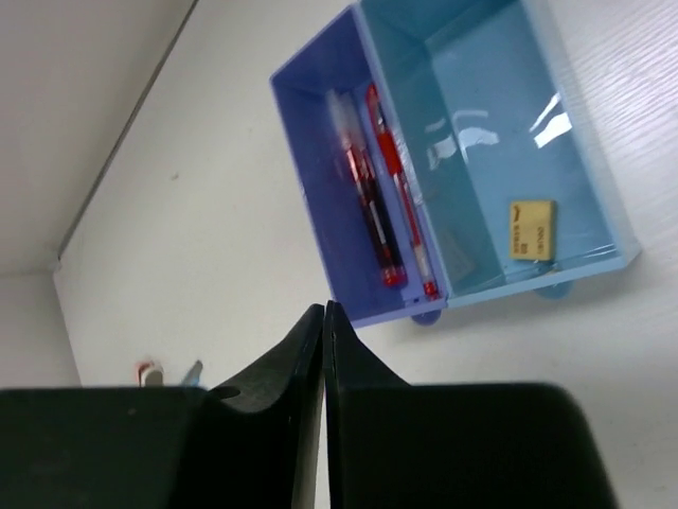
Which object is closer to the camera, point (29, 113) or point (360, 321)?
point (360, 321)

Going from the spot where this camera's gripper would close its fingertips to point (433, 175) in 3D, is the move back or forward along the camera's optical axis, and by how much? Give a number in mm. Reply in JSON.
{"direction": "forward", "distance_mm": 72}

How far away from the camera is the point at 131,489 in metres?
0.029

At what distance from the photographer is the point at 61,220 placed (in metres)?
0.705

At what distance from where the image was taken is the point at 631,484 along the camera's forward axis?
0.220 m

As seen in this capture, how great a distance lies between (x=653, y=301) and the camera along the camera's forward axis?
207 millimetres

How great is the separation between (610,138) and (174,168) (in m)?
0.434

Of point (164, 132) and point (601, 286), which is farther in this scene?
point (164, 132)

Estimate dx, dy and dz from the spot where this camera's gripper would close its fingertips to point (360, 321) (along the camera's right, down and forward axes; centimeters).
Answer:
(1.6, 1.7, 8.9)

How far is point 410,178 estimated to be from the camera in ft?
0.682

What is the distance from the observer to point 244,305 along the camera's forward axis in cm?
42.3

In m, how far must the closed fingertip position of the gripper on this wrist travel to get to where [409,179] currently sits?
0.091

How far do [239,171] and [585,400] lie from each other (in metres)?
0.337

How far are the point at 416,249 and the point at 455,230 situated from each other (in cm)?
6.2

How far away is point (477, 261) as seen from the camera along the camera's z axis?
9.06 inches

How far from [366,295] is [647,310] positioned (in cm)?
15.1

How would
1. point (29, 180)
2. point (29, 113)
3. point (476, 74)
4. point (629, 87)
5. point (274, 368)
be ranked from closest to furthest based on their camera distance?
point (274, 368) < point (629, 87) < point (476, 74) < point (29, 113) < point (29, 180)

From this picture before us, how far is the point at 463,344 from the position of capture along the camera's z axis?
27.5cm

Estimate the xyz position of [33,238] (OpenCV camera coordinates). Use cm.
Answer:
(-53.3, -3.4, 71.7)

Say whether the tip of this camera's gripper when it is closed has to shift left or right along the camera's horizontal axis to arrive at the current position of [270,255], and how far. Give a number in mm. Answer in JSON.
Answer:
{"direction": "left", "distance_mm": 60}

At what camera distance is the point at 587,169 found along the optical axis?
21.3cm

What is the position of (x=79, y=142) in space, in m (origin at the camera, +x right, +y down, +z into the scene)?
(-0.352, -0.155, 0.559)

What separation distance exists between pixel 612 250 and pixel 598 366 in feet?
0.211

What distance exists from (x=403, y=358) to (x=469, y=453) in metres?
0.285

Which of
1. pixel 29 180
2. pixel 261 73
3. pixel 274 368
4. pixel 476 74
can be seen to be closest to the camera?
pixel 274 368

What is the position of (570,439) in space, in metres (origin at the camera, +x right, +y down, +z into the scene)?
(0.017, 0.014, 0.031)
